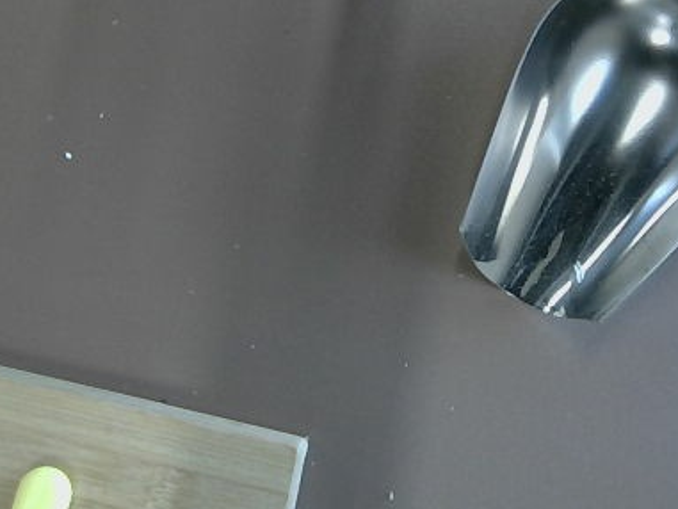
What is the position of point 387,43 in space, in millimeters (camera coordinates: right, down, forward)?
(21, -92, 353)

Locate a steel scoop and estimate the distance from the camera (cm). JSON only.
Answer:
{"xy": [625, 134], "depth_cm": 31.5}

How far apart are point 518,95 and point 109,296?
199mm

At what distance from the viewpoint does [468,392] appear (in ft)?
1.149

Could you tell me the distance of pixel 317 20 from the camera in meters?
0.358

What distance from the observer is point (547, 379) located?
0.345 meters

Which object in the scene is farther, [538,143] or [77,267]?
[77,267]

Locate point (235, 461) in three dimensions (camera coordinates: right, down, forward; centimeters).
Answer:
(-4.2, 8.5, 35.1)

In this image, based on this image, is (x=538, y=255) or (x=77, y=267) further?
(x=77, y=267)

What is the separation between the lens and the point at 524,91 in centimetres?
31.1

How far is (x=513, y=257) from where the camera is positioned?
13.09 inches

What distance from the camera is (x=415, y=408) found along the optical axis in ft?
1.162

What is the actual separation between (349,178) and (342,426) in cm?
10.6

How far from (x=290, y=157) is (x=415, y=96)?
61mm

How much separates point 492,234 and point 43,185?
0.661 ft

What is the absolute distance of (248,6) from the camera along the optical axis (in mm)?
363

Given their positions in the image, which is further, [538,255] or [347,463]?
[347,463]

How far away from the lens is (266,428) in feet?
1.196
